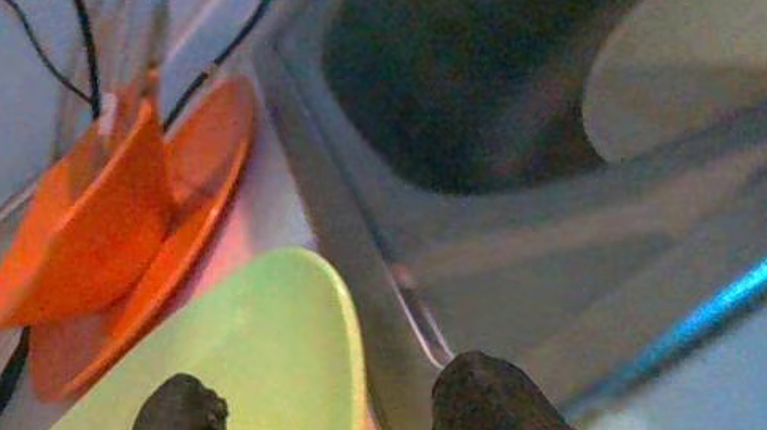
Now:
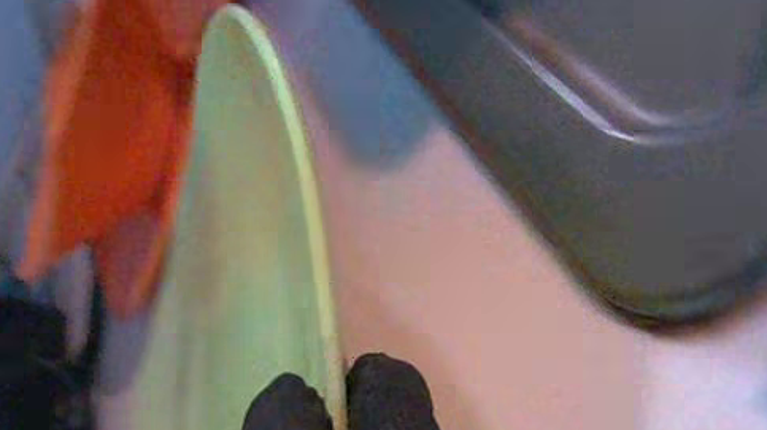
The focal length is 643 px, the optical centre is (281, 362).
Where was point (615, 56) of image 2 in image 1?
[451, 317]
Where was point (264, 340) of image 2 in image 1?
out of view
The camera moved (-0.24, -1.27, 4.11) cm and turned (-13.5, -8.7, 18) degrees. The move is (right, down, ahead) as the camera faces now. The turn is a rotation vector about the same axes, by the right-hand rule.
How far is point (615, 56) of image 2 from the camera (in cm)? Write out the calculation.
Same point in image 1: (451, 317)
Lens distortion: small
With the camera's turn undone = (451, 317) rotated by (13.5, 8.7, -18) degrees = (522, 81)
Shift in x = 522 - 615 = -93 px
Pixels from centre = 522 - 281 = 241 px
Depth = (focal length * move right - pixels from centre * move ahead) / shift = (643 * (-0.24) - 241 * 4.11) / (-93) = (-154.32 - 990.51) / (-93) = -1144.83 / (-93) = 12.3 cm
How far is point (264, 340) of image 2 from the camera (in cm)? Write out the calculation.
Same point in image 1: out of view, so can't triangulate
Depth by eye ~ 16.9 cm
